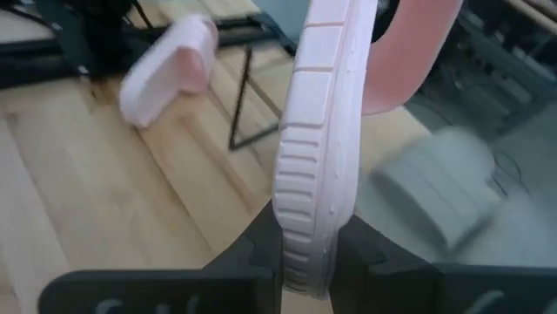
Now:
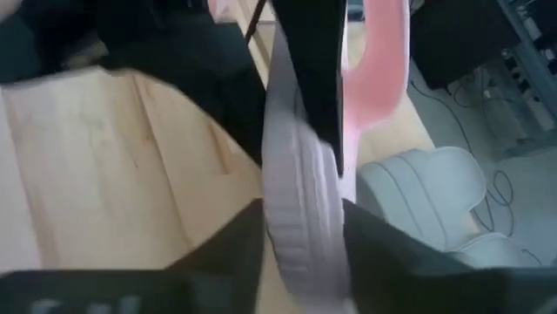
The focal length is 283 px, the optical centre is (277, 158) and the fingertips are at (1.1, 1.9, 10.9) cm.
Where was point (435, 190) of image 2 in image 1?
[449, 166]
